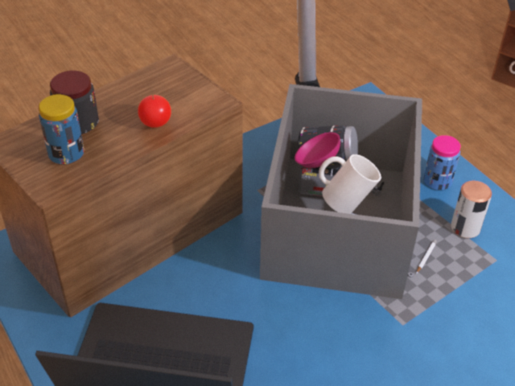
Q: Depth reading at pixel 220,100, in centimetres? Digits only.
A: 159
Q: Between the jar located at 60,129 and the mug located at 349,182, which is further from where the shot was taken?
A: mug
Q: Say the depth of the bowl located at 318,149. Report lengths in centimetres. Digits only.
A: 171
